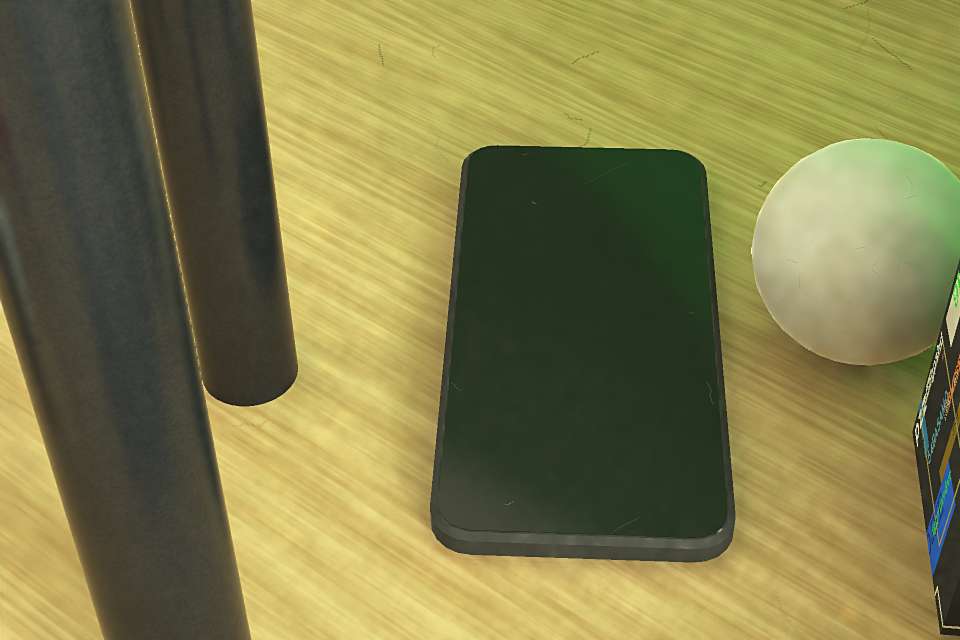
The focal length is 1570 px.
Query: Ignore everything else; how wide is the phone located at (583, 361) in millimeters?
Result: 70
Query: Distance of the phone located at (583, 361) relative to the ball located at (860, 250) in millimeters?
Result: 74
Query: At what distance from the camera does the phone located at (583, 361) appear in millimeters?
Result: 395
